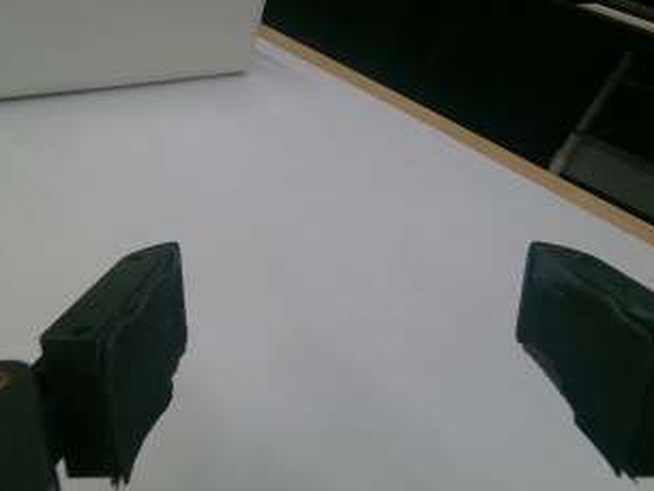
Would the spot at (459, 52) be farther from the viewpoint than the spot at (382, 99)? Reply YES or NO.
YES

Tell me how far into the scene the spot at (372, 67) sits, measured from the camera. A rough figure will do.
Maybe 158 centimetres.

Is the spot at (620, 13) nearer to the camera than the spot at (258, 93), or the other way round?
The spot at (258, 93) is closest.

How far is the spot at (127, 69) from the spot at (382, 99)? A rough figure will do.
The distance is about 28 centimetres.

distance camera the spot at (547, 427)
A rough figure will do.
Roughly 21 centimetres.

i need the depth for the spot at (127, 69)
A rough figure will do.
34 centimetres, roughly.

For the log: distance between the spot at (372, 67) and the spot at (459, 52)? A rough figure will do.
approx 29 centimetres

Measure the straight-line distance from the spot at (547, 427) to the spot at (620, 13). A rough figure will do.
Roughly 136 centimetres in a straight line.

